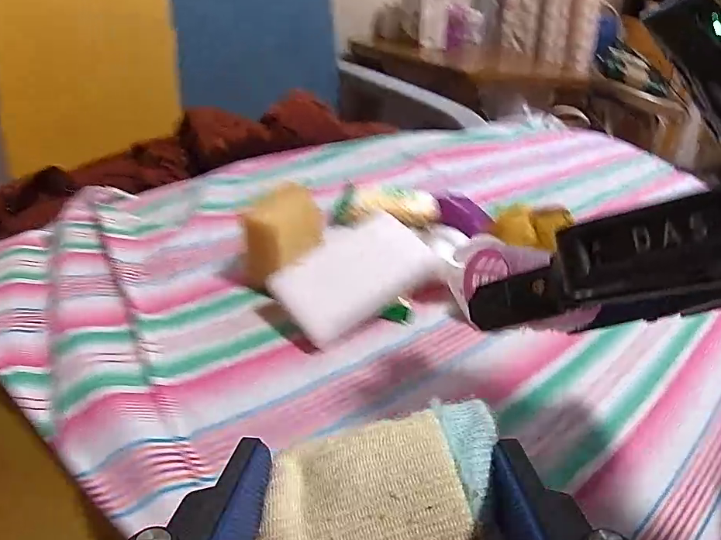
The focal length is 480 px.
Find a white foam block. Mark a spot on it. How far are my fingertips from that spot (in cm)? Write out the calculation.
Where the fingertips would meet: at (376, 443), depth ≈ 13.1 cm
White foam block: at (373, 263), depth ≈ 30.8 cm
Ahead = object depth - fingertip depth = 30.8 - 13.1 = 17.7 cm
Right of the fingertips ≈ -0.3 cm
Down from the fingertips ≈ -7.1 cm
Distance = √(ahead² + right² + down²) = √(17.7² + (-0.3)² + (-7.1)²) = 19.1 cm
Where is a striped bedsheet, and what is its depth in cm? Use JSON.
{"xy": [115, 321], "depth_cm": 29.1}
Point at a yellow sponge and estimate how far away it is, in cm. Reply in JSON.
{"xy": [282, 224], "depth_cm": 31.1}
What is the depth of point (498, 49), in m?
1.39
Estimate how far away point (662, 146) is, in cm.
178.9
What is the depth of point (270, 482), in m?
0.12
